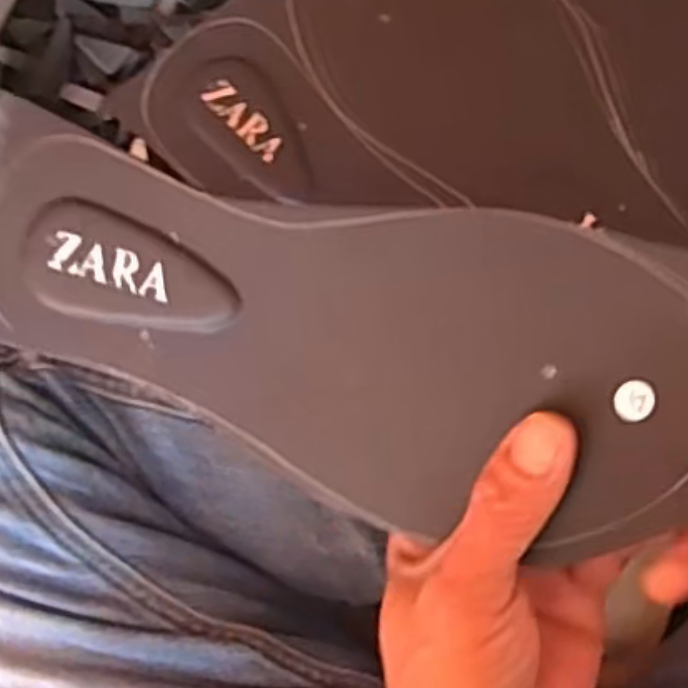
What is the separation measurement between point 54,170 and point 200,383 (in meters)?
0.088

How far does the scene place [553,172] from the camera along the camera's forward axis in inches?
15.32

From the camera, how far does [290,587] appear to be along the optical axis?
16.36 inches

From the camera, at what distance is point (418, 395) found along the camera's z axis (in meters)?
0.284

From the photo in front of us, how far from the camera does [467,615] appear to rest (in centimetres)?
25.6

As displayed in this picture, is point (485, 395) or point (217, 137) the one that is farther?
point (217, 137)

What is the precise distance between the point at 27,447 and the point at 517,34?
26.7 centimetres

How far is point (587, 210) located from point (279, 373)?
0.161m

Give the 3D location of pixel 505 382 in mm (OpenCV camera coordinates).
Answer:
(48, 11, 272)

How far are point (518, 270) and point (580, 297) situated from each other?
20mm

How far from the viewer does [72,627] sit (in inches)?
14.74

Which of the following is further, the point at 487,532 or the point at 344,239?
the point at 344,239

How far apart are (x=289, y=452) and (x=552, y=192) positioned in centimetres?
17.0

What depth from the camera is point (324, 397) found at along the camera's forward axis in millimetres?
294

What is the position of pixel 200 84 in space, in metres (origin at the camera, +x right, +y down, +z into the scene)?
(-0.064, -0.117, 0.423)

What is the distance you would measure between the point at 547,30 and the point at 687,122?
2.84 inches

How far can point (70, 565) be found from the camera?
0.374 metres

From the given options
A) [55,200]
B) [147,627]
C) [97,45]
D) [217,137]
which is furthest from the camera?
[97,45]

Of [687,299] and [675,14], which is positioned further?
[675,14]

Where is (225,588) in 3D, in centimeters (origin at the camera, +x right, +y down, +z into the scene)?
(-5.0, 10.4, 39.7)

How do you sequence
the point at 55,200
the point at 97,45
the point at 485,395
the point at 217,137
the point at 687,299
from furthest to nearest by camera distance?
1. the point at 97,45
2. the point at 217,137
3. the point at 55,200
4. the point at 485,395
5. the point at 687,299

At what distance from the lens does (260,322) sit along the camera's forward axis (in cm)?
30.0

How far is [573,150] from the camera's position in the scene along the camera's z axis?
38.8cm
